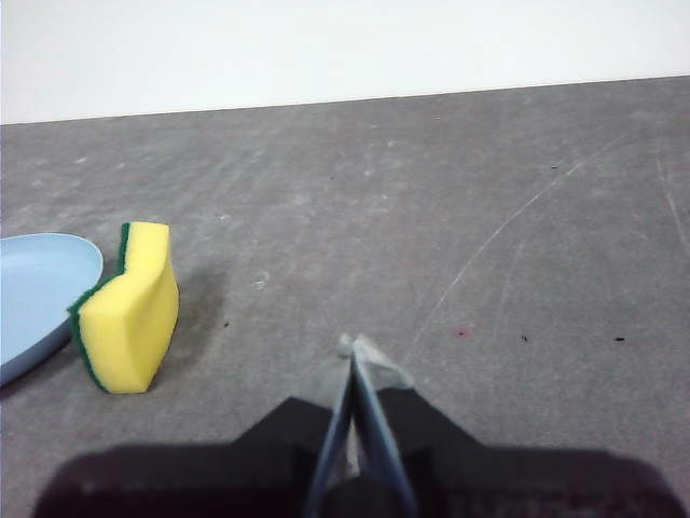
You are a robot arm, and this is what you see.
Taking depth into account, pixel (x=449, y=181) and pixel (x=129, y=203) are 0.343m apart.
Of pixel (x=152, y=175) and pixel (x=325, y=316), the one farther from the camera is pixel (x=152, y=175).
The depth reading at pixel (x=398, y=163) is 0.542m.
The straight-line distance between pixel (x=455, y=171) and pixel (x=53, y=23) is 0.705m.
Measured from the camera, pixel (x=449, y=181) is 0.490m away.
